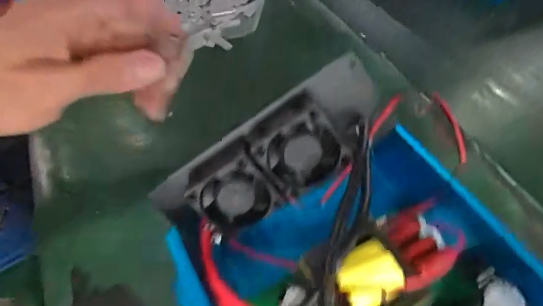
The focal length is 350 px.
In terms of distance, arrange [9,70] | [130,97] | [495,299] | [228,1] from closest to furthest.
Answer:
[495,299], [9,70], [130,97], [228,1]

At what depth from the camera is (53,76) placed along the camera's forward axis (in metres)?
0.176

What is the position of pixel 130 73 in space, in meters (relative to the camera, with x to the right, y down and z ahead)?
(-0.078, -0.044, 0.195)

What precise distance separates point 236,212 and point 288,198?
29 millimetres

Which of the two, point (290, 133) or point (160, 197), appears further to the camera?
point (160, 197)

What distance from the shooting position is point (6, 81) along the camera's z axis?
0.564ft

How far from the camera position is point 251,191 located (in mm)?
185

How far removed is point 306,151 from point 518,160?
1.012 metres

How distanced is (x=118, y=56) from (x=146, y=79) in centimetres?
1.8

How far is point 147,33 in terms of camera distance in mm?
196

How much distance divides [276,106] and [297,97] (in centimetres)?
1.2

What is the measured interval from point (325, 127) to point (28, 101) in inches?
5.89

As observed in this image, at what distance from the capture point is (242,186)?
7.18 inches

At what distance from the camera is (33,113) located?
7.14 inches

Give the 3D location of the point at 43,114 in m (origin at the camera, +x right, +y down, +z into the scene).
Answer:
(-0.118, -0.020, 0.184)

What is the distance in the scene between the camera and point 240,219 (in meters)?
0.194

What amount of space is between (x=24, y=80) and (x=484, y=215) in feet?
0.742

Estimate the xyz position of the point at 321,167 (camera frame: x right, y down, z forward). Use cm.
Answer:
(2.6, 0.7, 18.3)

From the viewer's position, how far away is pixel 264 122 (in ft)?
0.604

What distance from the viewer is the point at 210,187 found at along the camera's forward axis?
182 mm

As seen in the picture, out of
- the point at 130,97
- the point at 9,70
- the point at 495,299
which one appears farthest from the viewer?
the point at 130,97

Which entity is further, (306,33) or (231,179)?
(306,33)

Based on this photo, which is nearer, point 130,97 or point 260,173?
point 260,173
